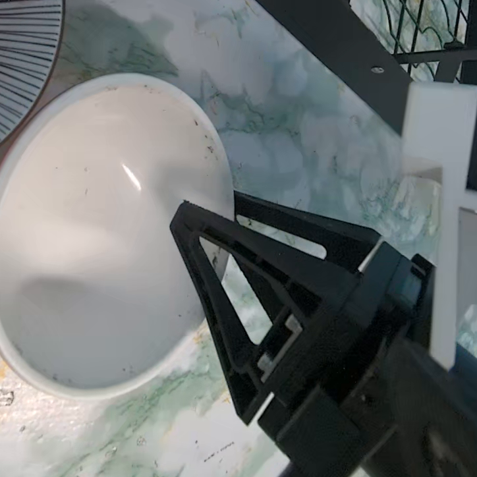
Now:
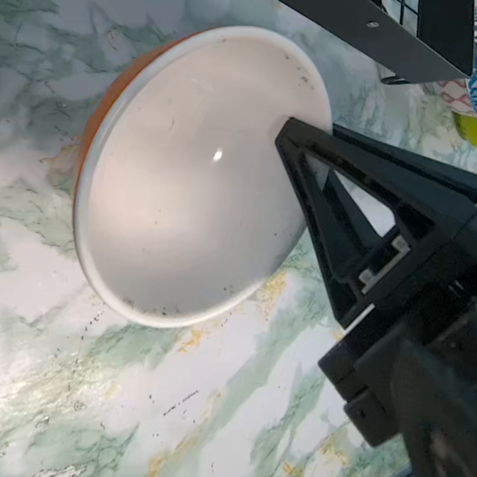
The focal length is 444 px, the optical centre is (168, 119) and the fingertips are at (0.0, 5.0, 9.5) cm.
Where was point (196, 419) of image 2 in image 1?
[229, 469]
